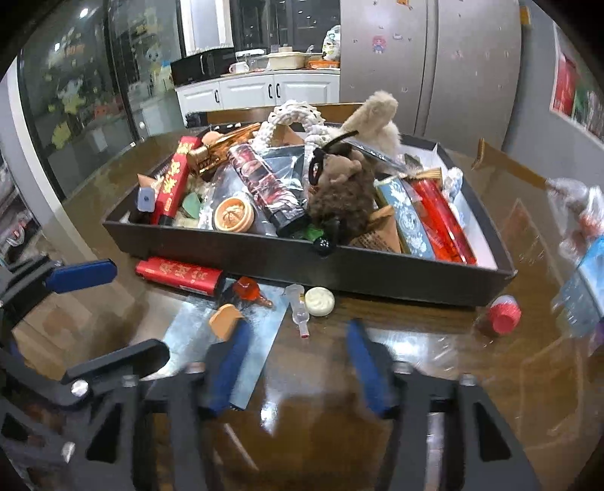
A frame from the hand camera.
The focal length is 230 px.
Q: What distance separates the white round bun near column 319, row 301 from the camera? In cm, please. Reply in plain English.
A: The distance from the camera to the white round bun near column 319, row 301 is 13.4 cm.
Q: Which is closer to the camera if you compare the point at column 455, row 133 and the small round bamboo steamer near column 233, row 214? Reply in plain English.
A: Looking at the point at column 455, row 133 and the small round bamboo steamer near column 233, row 214, what sits nearer the lens is the small round bamboo steamer near column 233, row 214.
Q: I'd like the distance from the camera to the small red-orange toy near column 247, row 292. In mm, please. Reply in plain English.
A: The small red-orange toy near column 247, row 292 lies at roughly 136 mm from the camera.
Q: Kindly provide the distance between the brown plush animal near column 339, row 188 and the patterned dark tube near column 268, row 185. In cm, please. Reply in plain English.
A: The Euclidean distance from the brown plush animal near column 339, row 188 to the patterned dark tube near column 268, row 185 measures 4.1 cm.
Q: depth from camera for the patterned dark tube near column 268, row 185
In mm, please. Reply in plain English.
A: In camera coordinates, the patterned dark tube near column 268, row 185 has a depth of 124 mm.
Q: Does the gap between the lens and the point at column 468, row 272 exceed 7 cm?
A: yes
